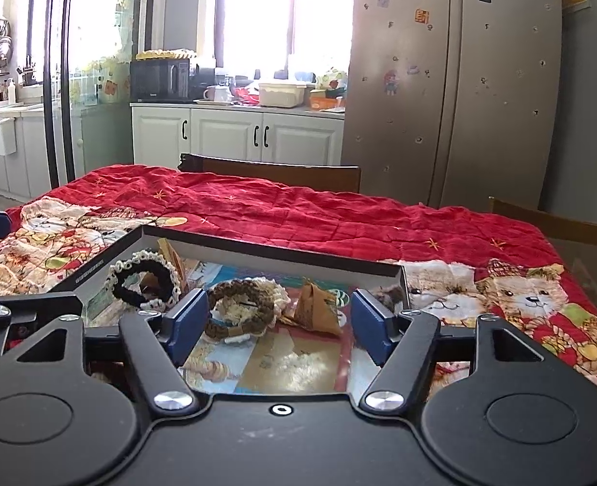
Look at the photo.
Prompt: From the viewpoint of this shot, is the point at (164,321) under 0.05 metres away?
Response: Nope.

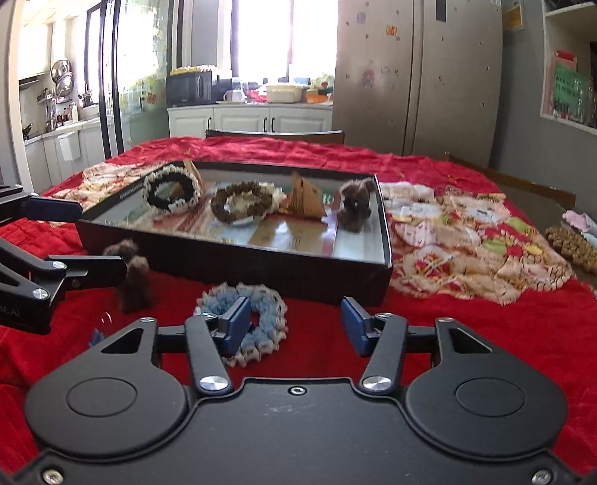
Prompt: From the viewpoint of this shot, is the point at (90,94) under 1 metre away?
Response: Nope.

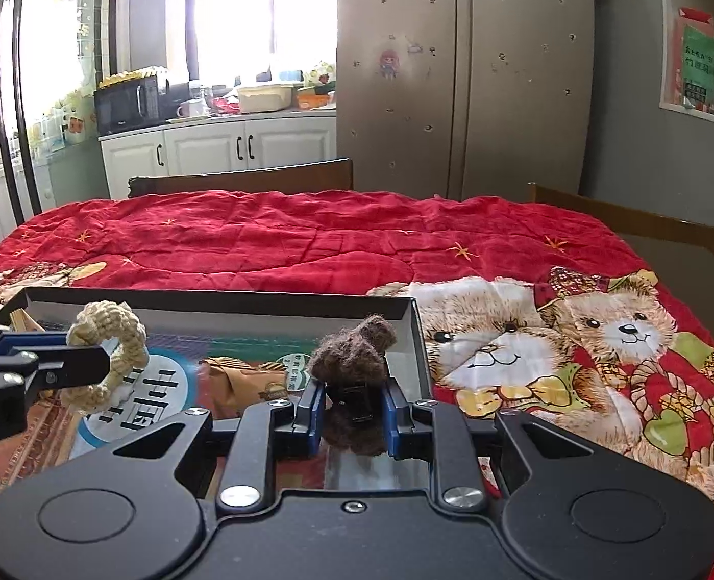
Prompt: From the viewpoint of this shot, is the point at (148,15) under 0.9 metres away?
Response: Nope.

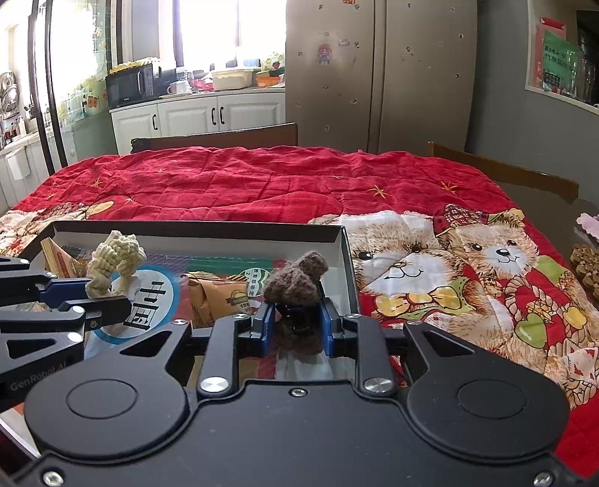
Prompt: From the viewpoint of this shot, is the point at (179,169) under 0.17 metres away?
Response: Nope.

